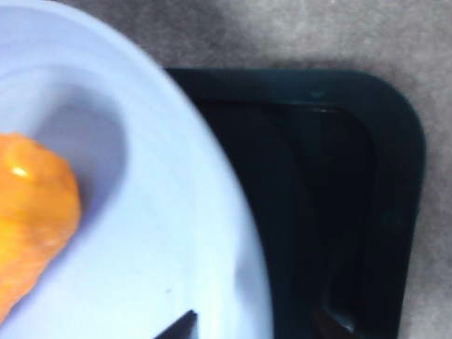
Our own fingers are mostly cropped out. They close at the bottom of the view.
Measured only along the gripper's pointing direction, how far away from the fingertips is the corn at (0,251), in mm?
18 millimetres
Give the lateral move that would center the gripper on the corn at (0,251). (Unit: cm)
Left 8.1 centimetres
